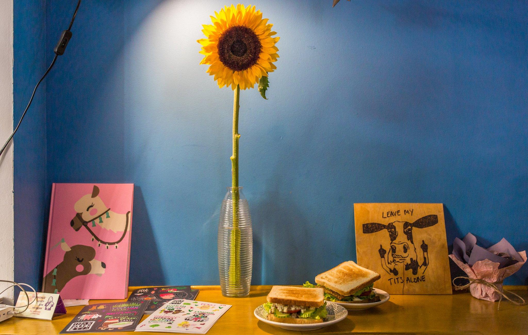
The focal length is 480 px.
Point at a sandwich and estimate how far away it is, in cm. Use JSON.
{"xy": [347, 284], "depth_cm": 91.7}
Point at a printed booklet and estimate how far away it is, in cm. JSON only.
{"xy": [161, 296], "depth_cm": 96.9}
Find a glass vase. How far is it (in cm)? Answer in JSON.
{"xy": [235, 244], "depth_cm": 95.6}
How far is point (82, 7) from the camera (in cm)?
103.9
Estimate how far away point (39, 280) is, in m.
0.986
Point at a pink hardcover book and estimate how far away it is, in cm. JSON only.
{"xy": [89, 241], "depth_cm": 100.6}
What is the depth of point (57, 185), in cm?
102.2
